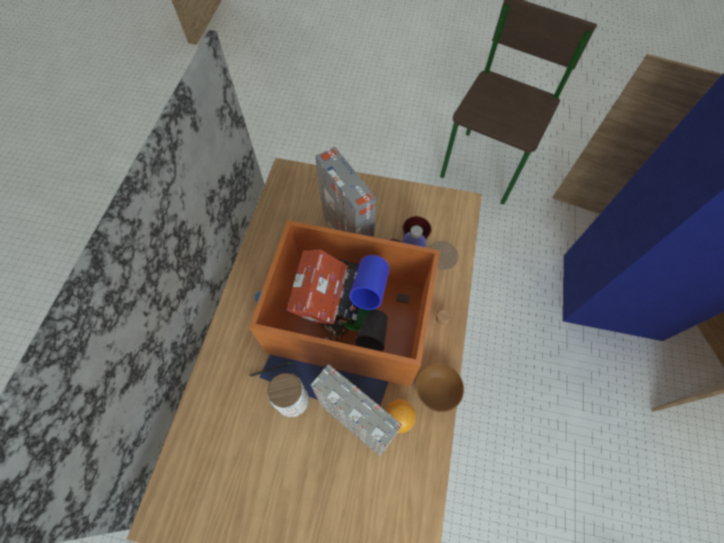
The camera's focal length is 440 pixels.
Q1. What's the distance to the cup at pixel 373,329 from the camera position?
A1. Around 1053 millimetres

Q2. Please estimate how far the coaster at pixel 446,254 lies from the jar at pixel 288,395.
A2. Around 635 millimetres

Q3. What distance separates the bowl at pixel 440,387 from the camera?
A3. Around 1161 millimetres

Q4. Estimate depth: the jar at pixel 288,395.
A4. Around 1016 millimetres

